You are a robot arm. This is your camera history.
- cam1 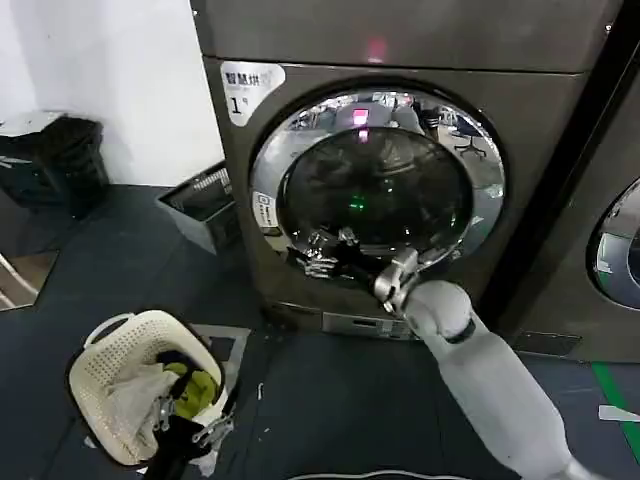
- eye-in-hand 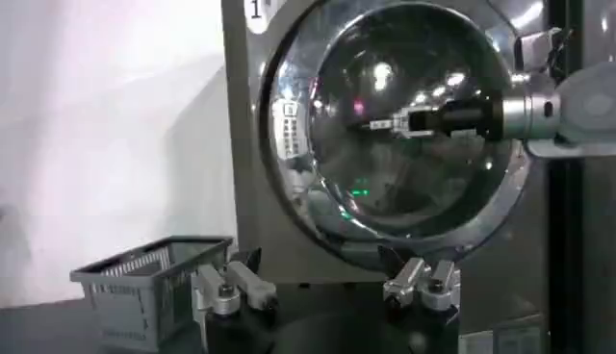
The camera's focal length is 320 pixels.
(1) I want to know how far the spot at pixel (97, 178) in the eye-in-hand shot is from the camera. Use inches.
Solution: 51.8in
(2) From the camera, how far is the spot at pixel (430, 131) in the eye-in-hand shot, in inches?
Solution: 17.2in
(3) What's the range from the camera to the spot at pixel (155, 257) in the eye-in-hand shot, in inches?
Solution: 45.8in
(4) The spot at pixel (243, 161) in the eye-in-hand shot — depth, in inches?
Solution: 24.5in
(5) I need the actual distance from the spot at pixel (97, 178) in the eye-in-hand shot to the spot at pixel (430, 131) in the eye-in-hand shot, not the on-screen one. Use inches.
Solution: 53.9in
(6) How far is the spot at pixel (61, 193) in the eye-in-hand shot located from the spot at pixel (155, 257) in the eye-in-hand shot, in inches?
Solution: 21.1in
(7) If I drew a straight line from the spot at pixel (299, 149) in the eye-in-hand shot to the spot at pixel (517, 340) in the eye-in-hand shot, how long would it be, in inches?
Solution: 23.5in
